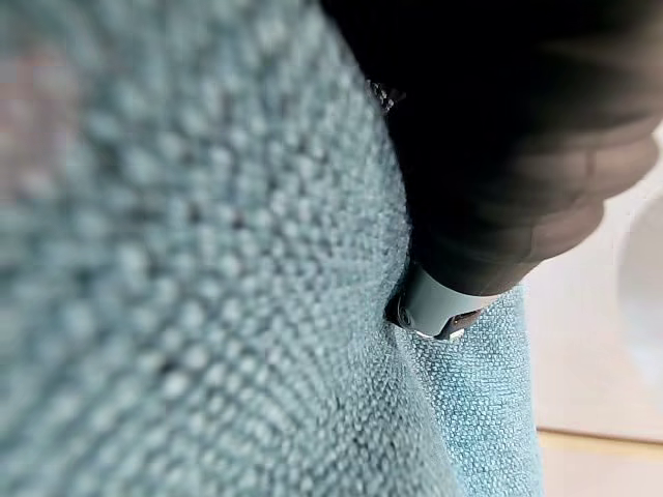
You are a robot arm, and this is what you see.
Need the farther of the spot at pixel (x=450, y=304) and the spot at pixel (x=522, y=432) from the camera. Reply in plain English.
The farther one is the spot at pixel (x=522, y=432).

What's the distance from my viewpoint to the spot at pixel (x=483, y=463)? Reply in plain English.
About 10.8 cm.

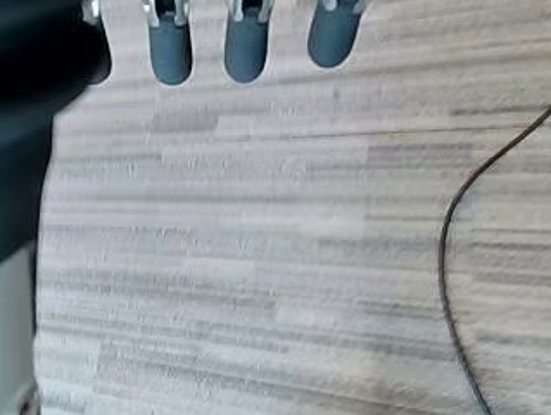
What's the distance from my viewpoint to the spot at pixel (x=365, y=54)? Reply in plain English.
About 78.1 cm.

